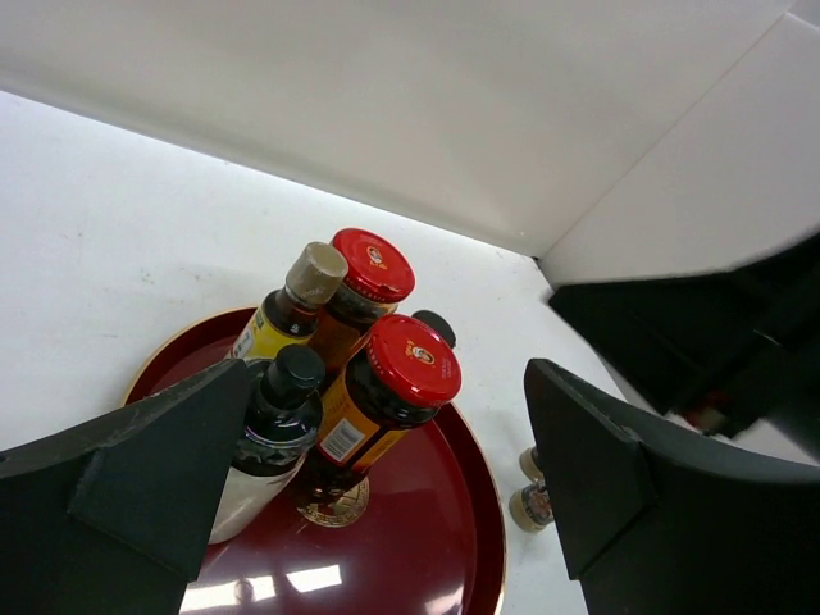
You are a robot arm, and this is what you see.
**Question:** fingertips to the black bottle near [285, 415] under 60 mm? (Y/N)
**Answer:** N.

